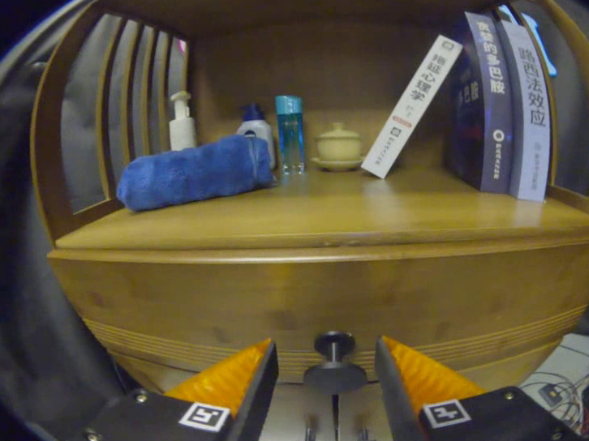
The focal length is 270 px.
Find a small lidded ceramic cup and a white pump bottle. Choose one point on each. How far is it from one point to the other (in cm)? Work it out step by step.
Small lidded ceramic cup: pixel (339, 145), depth ≈ 36.3 cm
White pump bottle: pixel (182, 122), depth ≈ 34.0 cm
Gap in the image plane ≈ 26.2 cm
Depth gap = 36.3 − 34.0 = 2.3 cm
Straight-line distance = √(gap in the image plane² + depth gap²) = √(26.2² + 2.3²) = 26.3 cm
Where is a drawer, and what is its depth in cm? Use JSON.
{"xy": [332, 310], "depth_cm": 16.0}
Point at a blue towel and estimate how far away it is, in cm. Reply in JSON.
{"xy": [193, 172], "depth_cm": 23.2}
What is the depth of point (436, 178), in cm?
32.3
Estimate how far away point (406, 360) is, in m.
0.116
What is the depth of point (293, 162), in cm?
39.8
